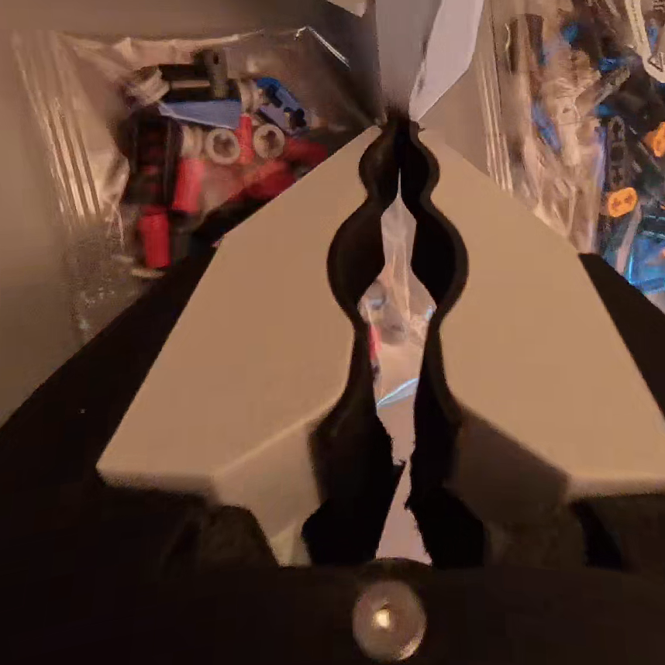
nearest to cam (the small bag @ x=175, y=138|the large bag @ x=650, y=129): The small bag.
the small bag @ x=175, y=138 ↔ the spot at x=643, y=342 distance: 3.6 inches.
the spot at x=228, y=64 camera range: 4.8 inches.
the large bag @ x=650, y=129 / the spot at x=515, y=145 distance: 2.5 inches.
